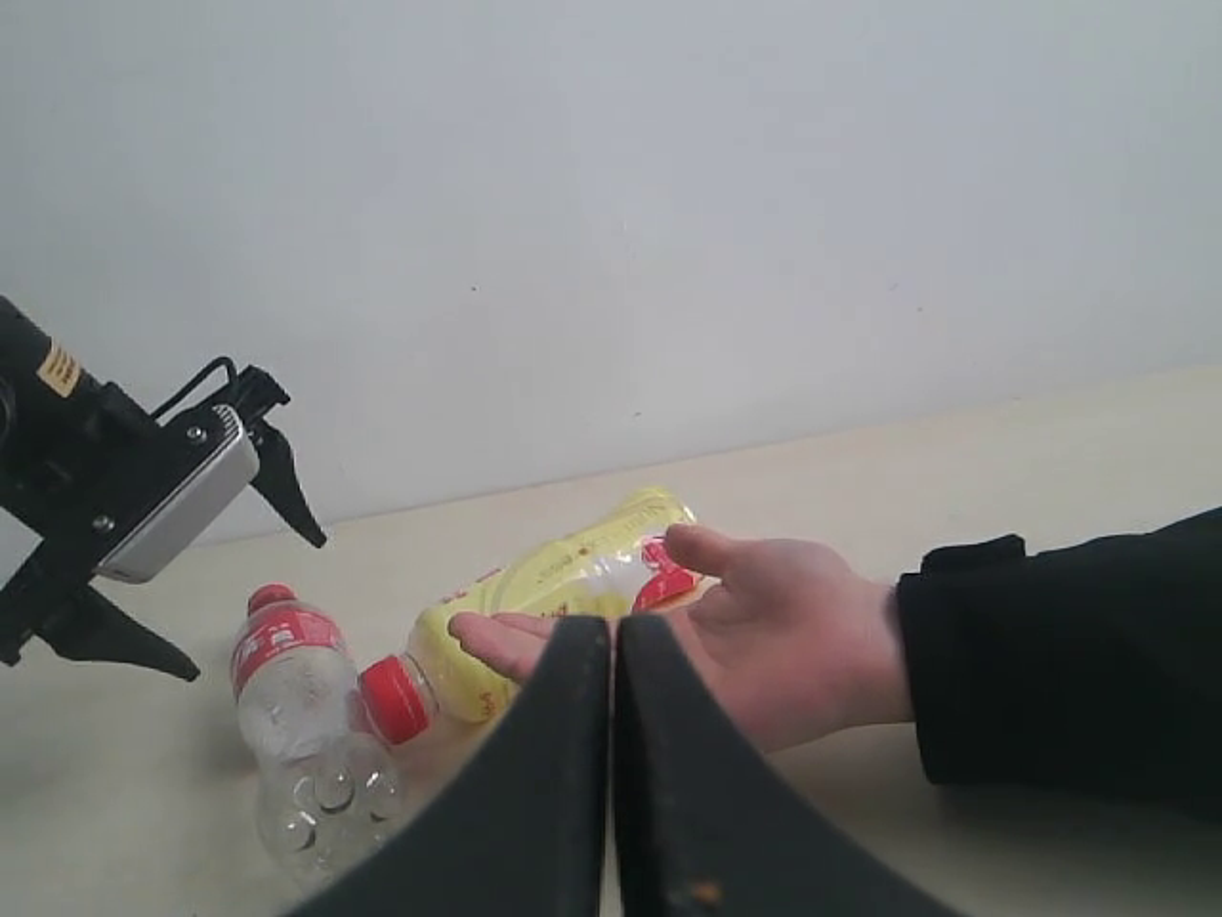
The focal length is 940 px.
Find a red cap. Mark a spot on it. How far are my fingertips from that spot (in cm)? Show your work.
Where the fingertips would meet: pixel (604, 673), depth ≈ 12.0 cm
Red cap: pixel (388, 688), depth ≈ 43.3 cm
Forward = object depth − fingertip depth = 43.3 − 12.0 = 31.3 cm
Right of the fingertips ≈ -10.0 cm
Down from the fingertips ≈ 9.0 cm
Total distance = √(forward² + right² + down²) = √(31.3² + (-10.0)² + 9.0²) = 34.1 cm
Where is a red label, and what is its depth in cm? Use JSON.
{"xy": [287, 629], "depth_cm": 47.7}
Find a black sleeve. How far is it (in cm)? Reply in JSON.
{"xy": [1066, 667], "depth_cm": 27.7}
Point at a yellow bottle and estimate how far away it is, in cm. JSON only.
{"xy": [608, 572], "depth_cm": 47.3}
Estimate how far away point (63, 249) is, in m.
0.67
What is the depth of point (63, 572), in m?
0.34
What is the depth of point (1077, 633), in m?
0.28
